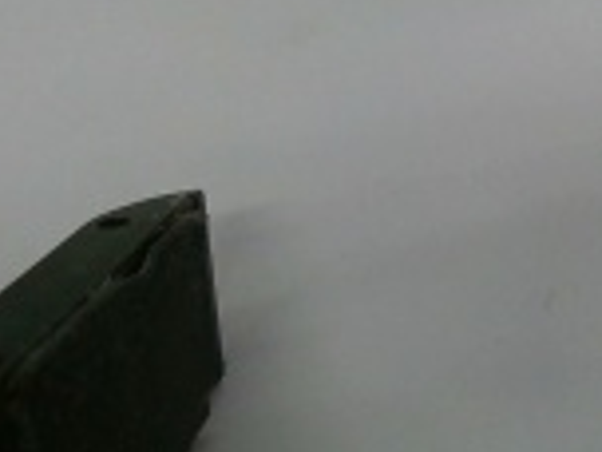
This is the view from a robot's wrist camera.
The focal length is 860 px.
Question: Could you estimate how far point <17, 239> is from the camera?
Answer: around 5.1in

Question: What is the true 3D distance from point <568, 204> to point <53, 25>?
Answer: around 3.4in

Question: In this photo, does point <572, 323> lie less than 9in from the point the shot was taken from?
Answer: yes

